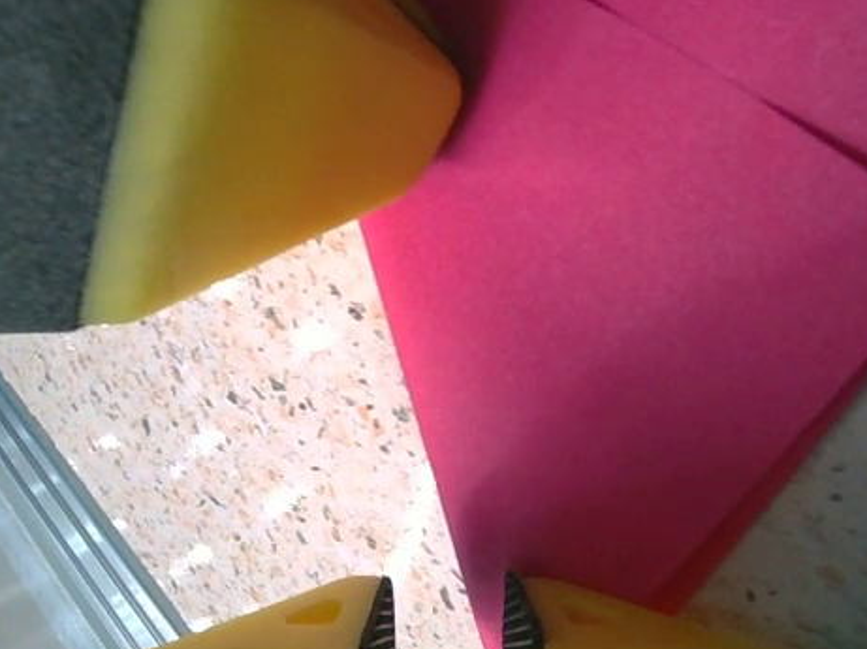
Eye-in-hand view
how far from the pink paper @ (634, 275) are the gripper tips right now 49 mm
